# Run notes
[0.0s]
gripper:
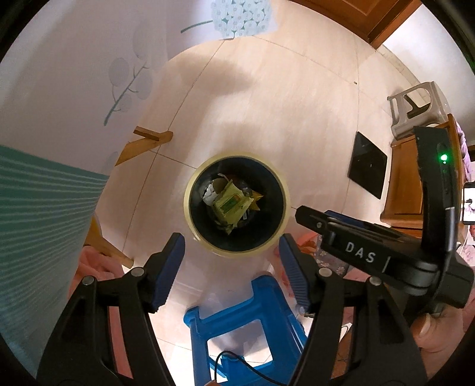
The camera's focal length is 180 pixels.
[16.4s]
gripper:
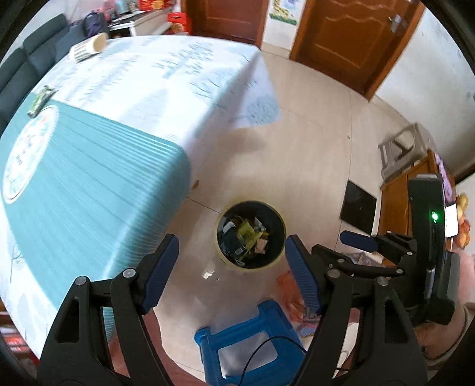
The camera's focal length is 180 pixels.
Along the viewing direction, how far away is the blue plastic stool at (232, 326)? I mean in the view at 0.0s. 45.2 centimeters
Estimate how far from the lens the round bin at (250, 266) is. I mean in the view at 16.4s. 55.4 centimeters
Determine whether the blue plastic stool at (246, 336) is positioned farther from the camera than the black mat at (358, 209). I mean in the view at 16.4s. no
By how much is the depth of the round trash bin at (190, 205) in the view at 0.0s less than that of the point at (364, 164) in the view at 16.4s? 59.4 centimeters
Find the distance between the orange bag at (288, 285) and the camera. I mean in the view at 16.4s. 63.5 centimeters
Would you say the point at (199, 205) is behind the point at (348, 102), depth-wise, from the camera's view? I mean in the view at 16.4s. no
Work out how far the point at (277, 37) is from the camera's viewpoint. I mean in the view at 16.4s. 116.2 centimeters
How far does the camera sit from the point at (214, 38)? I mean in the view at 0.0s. 17.7 centimeters
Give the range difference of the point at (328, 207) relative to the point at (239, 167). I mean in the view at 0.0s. 18.4 centimeters
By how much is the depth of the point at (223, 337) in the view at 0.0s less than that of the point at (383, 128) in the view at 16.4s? 53.6 centimeters
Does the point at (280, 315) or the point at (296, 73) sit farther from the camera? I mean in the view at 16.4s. the point at (296, 73)
